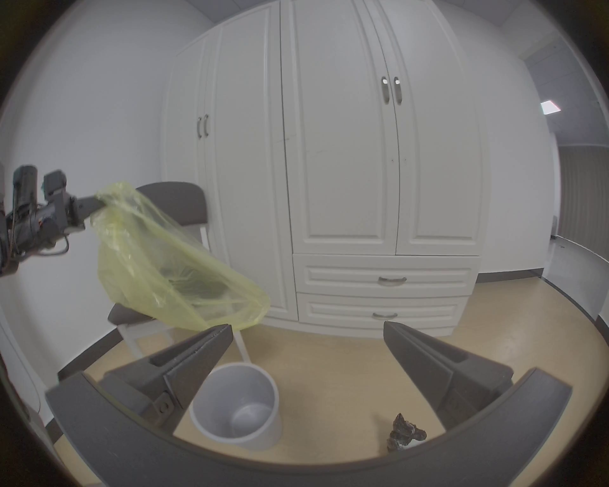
Report the depth value at the point at (248, 254). Use inches. Digits only. Answer: 28.4
Tell me how far into the scene the point at (311, 392) sits, measured from the camera. Use inches. Digits only. Answer: 19.0
how far apart the point at (248, 254) and the point at (346, 362)
Use inches. Digits only. Answer: 25.4
Determine whether the point at (346, 362) is positioned farther from the camera than the point at (424, 113). Answer: Yes
Looking at this photo, what's the depth of the point at (440, 131) in inches? Digits only. Answer: 15.7
I'd like to know which is nearer the camera: the point at (410, 131) or the point at (243, 176). Answer: point at (410, 131)
